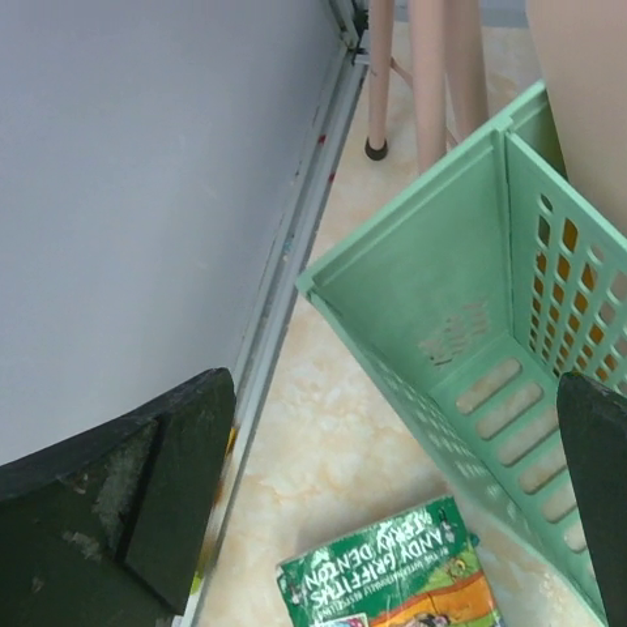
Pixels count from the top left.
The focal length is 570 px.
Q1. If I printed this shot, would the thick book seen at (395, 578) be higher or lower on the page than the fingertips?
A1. lower

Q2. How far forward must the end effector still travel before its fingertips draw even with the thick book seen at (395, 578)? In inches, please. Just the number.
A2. 1.0

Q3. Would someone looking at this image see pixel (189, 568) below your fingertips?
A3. yes

